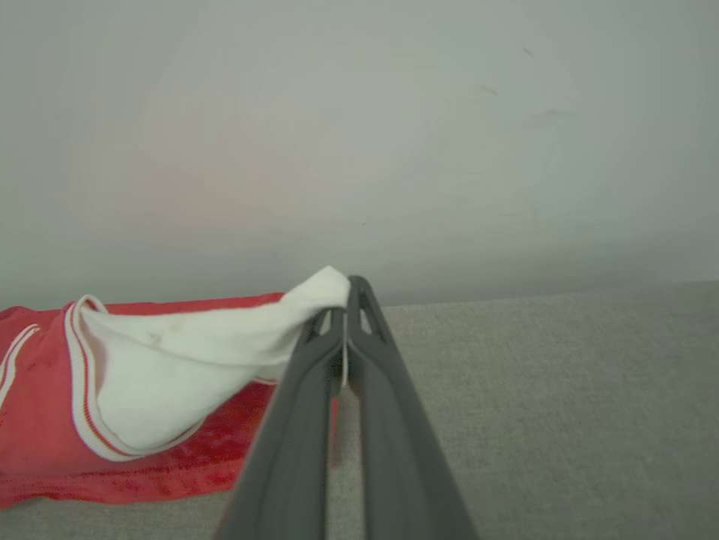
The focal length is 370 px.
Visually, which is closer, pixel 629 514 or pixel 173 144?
pixel 629 514

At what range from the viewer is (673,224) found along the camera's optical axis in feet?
1.274

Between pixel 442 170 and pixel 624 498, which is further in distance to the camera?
pixel 442 170

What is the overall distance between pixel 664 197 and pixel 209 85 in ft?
1.426

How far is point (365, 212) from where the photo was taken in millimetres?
369

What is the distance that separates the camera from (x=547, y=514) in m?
0.169

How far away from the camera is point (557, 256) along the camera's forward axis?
416mm

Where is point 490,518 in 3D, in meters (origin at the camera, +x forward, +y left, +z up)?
(0.171, -0.061, -0.115)

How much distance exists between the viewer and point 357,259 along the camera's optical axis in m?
0.415

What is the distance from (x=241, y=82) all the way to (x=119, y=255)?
25.6 cm

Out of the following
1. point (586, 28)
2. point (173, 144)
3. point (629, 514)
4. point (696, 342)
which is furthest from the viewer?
point (173, 144)

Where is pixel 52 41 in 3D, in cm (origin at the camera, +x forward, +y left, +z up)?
(25.1, 23.1, 17.2)

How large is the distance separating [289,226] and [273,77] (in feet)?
0.475

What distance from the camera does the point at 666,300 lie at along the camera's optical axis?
25.7 centimetres

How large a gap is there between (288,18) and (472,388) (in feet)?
0.906

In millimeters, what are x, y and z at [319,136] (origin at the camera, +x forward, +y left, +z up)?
(312, 35, 116)

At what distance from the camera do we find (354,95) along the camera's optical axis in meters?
0.290

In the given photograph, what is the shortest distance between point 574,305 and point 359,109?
0.220m

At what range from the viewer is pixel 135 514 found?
18.5 cm

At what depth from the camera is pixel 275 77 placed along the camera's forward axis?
0.278 meters

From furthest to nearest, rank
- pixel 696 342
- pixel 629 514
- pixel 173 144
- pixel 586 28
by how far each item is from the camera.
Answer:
pixel 173 144, pixel 586 28, pixel 696 342, pixel 629 514

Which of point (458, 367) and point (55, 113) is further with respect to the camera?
point (55, 113)

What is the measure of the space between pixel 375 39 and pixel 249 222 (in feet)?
0.675
